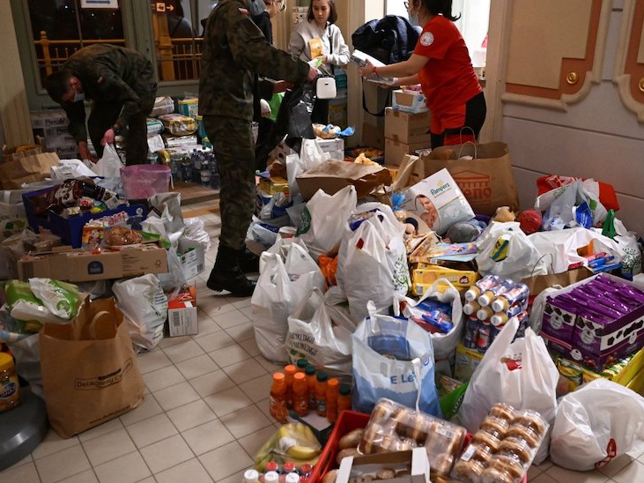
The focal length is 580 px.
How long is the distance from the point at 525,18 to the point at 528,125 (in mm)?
639

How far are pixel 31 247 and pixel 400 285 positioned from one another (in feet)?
5.59

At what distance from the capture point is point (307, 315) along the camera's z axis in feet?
8.07

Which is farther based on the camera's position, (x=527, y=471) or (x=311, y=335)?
(x=311, y=335)

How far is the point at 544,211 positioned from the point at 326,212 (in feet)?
3.99

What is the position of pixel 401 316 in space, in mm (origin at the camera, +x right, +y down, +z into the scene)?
(308, 291, 2256)

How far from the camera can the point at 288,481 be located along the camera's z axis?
5.66 feet

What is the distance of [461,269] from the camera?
8.54ft

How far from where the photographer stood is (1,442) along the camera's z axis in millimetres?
1991

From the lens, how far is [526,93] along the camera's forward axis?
3.58 meters

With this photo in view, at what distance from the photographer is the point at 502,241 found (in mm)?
2456

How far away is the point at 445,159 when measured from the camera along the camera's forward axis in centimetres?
318

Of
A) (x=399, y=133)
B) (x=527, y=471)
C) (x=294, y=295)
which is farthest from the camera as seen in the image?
(x=399, y=133)

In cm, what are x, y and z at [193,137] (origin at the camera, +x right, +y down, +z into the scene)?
(-111, -91, 506)

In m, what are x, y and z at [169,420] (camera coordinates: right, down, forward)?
(-0.57, 0.67, 2.20)

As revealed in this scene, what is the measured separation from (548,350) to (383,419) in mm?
837

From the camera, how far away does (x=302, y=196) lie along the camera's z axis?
3233 mm

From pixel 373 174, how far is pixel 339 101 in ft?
9.08

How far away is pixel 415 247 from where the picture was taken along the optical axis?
8.79 ft

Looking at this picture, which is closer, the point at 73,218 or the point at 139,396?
the point at 139,396

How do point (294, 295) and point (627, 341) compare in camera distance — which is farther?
point (294, 295)

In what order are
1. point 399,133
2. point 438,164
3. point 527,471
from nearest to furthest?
point 527,471, point 438,164, point 399,133

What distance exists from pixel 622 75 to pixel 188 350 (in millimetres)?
2617
